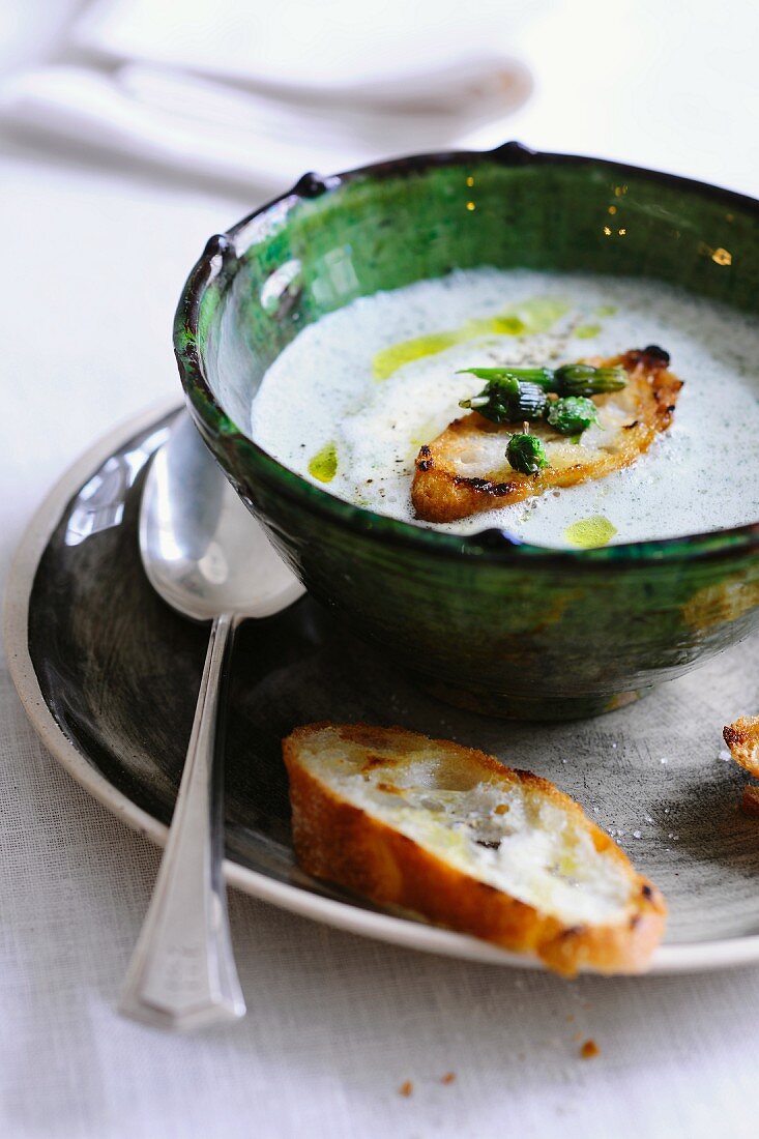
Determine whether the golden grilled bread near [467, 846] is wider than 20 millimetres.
yes
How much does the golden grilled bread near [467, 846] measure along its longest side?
89 millimetres
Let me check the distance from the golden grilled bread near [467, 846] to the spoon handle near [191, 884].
60 millimetres
